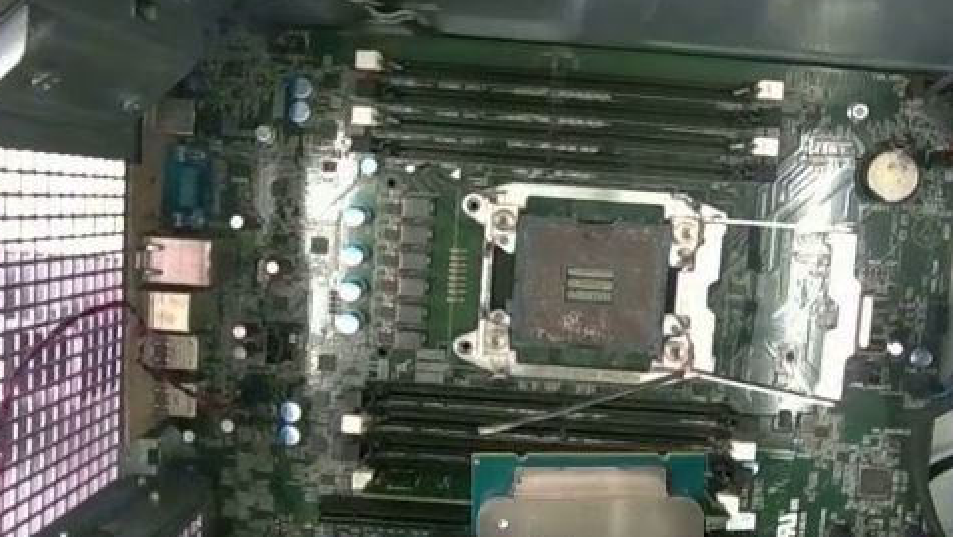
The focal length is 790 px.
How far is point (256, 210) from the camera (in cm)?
30.9
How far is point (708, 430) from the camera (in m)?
0.314
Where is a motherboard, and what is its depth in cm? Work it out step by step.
Location: (479, 246)
Edges: (147, 338), (939, 347)
Span in pixels = sqrt((939 - 147)^2 + (347 - 338)^2) = 792 px
Real span: about 30.8 cm
Depth = focal length * real span / span in pixels = 790 * 30.8 / 792 = 30.7 cm
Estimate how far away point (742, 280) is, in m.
0.314
